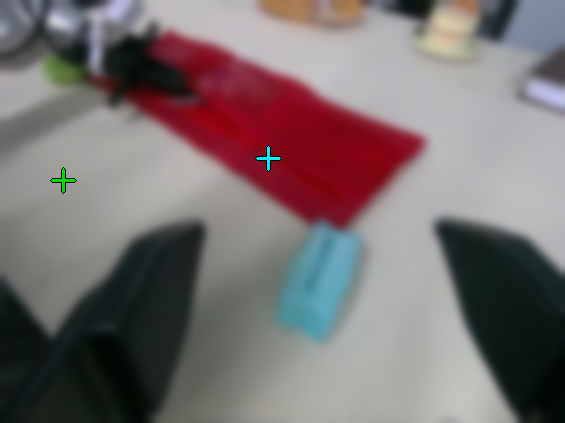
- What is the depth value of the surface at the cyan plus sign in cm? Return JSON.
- {"result_cm": 36.4}
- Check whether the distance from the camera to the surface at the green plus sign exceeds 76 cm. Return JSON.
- {"result": false}
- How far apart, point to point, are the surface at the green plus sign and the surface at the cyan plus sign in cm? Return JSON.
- {"result_cm": 21.3}
